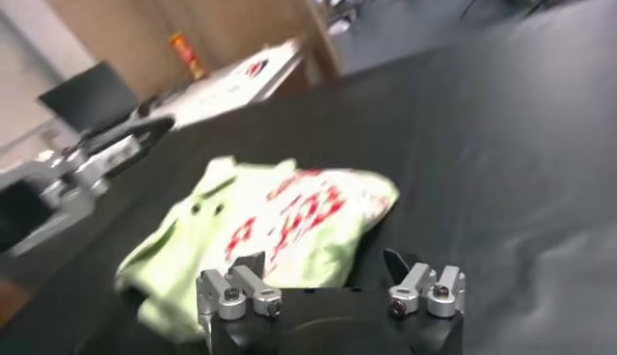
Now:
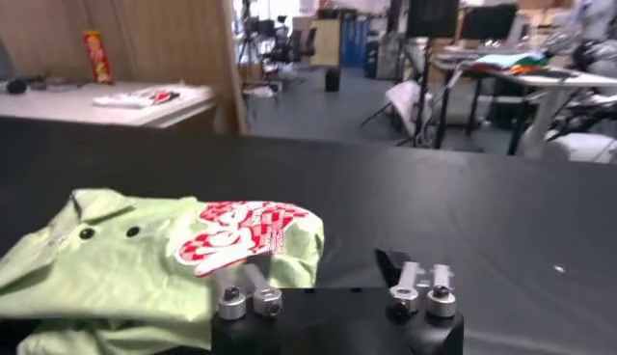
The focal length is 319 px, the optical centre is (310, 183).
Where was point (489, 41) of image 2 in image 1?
out of view
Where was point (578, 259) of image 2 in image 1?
out of view
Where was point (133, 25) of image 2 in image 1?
[203, 12]
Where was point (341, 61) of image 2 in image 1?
out of view
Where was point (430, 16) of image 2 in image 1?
out of view
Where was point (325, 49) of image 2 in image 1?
out of view
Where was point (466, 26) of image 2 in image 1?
out of view
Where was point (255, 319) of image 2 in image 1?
on the gripper
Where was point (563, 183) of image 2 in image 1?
out of view
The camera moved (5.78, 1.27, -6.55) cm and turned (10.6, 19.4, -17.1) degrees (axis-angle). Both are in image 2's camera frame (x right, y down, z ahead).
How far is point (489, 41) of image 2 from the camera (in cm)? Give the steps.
In image 1: out of view, so can't triangulate
Estimated depth ≈ 334.1 cm
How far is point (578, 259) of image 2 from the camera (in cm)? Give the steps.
In image 1: out of view, so can't triangulate
Estimated depth ≈ 33.2 cm
